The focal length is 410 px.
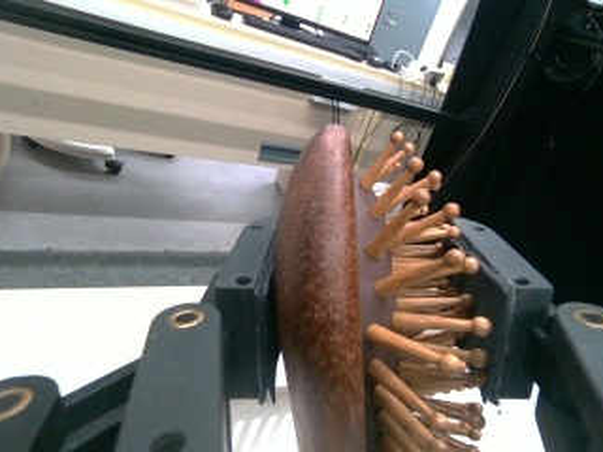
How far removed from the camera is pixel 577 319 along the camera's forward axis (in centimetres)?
6.7

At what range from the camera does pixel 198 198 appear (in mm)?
1771

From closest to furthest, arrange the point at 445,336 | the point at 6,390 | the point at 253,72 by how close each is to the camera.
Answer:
the point at 6,390, the point at 445,336, the point at 253,72

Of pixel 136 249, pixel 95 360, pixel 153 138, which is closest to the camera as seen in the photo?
pixel 95 360

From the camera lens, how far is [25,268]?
46.31 inches

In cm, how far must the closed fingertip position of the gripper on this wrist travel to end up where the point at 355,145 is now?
146.0

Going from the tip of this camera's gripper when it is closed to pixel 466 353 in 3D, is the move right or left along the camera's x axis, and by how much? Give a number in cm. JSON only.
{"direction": "right", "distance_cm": 1.8}

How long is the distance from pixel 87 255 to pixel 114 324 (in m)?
1.08

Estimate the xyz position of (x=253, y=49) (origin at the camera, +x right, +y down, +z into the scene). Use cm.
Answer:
(-13.7, -50.7, 118.2)

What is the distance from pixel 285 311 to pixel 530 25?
1346mm

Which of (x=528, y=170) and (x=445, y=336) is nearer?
(x=445, y=336)

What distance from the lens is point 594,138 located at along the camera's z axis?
1.14 m

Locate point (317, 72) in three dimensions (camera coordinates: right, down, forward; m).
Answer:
(0.052, -0.486, 1.291)

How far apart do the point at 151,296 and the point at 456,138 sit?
3.792ft

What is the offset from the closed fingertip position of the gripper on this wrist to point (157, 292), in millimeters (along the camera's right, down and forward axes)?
(-147, 54, 269)

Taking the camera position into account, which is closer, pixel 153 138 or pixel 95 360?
pixel 95 360

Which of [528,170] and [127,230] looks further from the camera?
[127,230]

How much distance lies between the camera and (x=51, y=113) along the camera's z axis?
3.745ft

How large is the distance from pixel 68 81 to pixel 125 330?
102.6 cm

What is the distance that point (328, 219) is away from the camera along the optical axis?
0.08 m

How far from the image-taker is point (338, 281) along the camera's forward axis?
0.07 meters

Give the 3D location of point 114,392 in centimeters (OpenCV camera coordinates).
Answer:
(-3.0, 2.7, 6.7)

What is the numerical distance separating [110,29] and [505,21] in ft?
3.34

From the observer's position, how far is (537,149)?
4.216 feet

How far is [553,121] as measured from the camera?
1238 mm

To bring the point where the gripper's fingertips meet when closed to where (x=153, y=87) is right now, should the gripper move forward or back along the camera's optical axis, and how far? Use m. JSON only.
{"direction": "forward", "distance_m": 1.071}

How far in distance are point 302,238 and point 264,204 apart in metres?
1.84
